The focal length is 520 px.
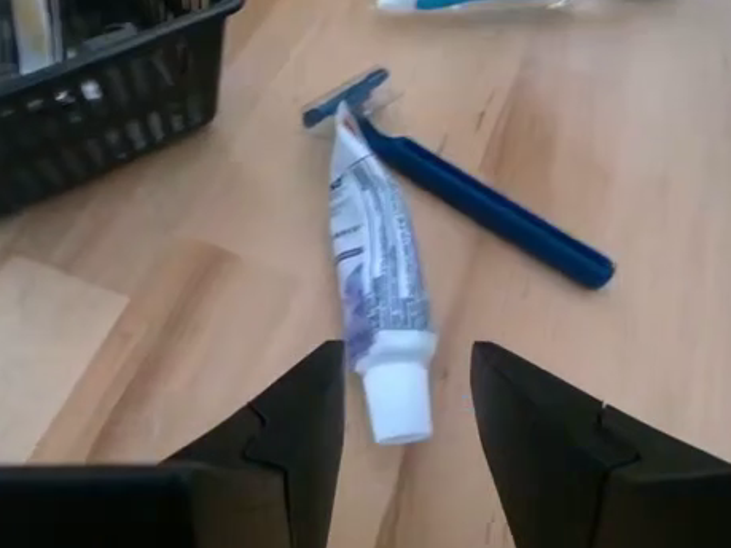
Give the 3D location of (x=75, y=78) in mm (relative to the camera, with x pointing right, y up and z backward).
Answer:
(-74, 50, -130)

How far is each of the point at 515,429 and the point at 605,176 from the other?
14.7 centimetres

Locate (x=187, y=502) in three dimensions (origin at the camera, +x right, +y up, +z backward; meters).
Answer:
(-0.013, -0.016, -0.036)

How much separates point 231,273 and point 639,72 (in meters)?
0.196

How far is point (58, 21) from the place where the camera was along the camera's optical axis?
0.195m

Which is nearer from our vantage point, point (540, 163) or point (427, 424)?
point (427, 424)

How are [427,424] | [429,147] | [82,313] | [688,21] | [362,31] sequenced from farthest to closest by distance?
1. [688,21]
2. [362,31]
3. [429,147]
4. [82,313]
5. [427,424]

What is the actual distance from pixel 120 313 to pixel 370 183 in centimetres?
8.5

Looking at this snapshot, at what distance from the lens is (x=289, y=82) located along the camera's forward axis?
0.205m

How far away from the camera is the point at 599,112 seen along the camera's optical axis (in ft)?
0.697

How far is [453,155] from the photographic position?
0.639 feet

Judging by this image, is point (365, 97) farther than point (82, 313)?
Yes

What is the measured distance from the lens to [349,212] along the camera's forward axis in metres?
0.155

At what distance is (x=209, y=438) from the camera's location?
67 mm

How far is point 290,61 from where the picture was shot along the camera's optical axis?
21.1 cm

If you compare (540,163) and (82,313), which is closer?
(82,313)

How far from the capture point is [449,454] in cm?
14.4

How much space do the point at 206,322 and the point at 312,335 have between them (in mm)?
33

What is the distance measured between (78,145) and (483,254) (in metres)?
0.132

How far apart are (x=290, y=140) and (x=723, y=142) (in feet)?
0.578

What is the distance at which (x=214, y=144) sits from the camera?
0.614 feet

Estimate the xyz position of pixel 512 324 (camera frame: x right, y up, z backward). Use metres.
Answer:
(0.047, -0.016, -0.164)

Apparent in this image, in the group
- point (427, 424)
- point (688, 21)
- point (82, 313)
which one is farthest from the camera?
point (688, 21)
